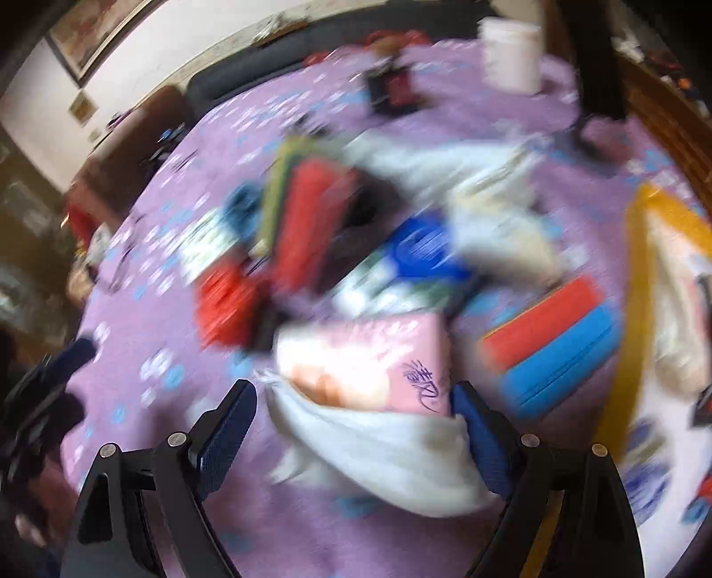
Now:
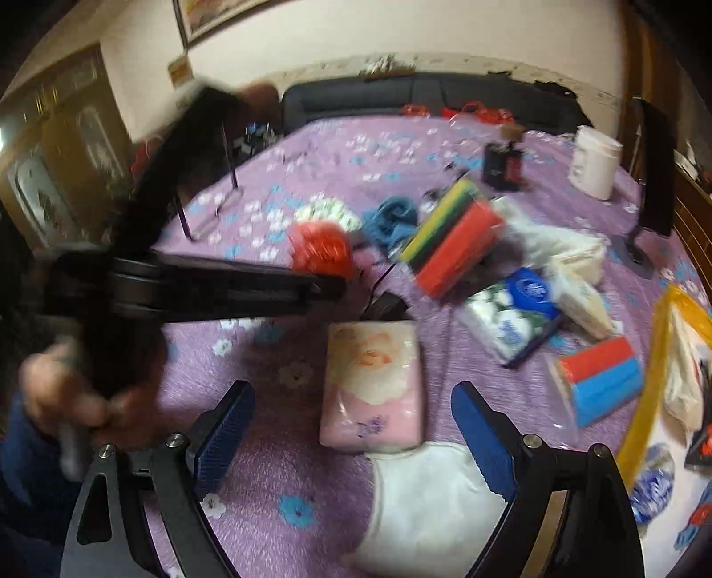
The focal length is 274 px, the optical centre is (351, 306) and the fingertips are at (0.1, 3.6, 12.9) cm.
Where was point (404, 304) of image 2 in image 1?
[274, 306]
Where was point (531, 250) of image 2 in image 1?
[419, 190]
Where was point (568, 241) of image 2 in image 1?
[469, 163]
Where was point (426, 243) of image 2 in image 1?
[272, 233]
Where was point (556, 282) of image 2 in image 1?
[456, 228]
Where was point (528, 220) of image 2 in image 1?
[406, 151]
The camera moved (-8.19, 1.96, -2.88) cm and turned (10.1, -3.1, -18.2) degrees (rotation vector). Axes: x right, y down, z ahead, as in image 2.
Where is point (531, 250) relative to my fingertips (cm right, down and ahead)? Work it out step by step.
In image 1: (419, 190)
Lens distortion: too large to triangulate
Depth by eye: about 18.4 cm
Right of the camera: about 14.6 cm
Down from the camera: about -4.5 cm
From the fingertips = (right, down, depth) - fingertips = (14.6, -4.5, 18.4) - (0.1, 3.6, 12.9) = (14.5, -8.1, 5.5) cm
Between the fingers? no
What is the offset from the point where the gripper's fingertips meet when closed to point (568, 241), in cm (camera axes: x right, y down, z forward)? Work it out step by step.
In image 1: (469, 163)
Lens distortion: too large to triangulate
Depth by eye: about 16.6 cm
Right of the camera: about 17.6 cm
Down from the camera: about -5.3 cm
From the fingertips = (right, down, depth) - fingertips = (17.6, -5.3, 16.6) - (0.1, 3.6, 12.9) = (17.5, -8.9, 3.7) cm
Between the fingers? no
